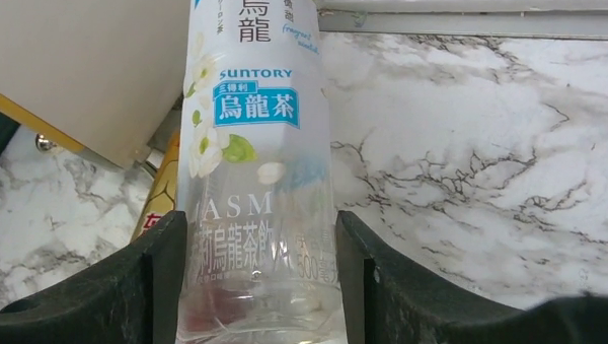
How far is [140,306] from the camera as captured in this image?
0.305ft

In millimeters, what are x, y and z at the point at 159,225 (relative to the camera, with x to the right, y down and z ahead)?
(-42, 15, 125)

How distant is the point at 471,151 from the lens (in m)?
0.24

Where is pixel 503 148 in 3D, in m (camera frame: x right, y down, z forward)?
(0.105, -0.012, 0.237)

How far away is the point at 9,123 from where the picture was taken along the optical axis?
0.48 m

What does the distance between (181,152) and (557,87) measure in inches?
7.82

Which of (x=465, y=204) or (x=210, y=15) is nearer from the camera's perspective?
(x=210, y=15)

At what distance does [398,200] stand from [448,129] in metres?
0.05

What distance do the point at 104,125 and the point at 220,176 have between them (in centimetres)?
14.1

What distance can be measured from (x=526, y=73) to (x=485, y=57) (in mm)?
26

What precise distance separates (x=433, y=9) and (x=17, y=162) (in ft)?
1.45

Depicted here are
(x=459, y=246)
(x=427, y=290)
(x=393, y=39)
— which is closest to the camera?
(x=427, y=290)

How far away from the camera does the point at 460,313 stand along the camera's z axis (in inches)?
2.60

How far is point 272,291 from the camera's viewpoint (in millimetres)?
132

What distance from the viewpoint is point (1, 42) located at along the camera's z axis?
0.19m

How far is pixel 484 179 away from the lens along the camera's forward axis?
0.766 feet

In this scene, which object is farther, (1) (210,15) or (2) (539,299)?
(2) (539,299)

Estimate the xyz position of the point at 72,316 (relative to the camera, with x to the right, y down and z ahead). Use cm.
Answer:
(-3.5, 2.2, 6.4)

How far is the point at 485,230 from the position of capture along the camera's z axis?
0.22m

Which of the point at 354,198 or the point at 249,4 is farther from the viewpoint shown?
the point at 354,198

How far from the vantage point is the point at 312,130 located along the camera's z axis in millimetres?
159

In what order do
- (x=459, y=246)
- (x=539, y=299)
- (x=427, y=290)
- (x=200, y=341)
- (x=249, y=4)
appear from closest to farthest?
(x=427, y=290) → (x=200, y=341) → (x=249, y=4) → (x=539, y=299) → (x=459, y=246)

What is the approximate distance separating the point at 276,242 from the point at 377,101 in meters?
0.17
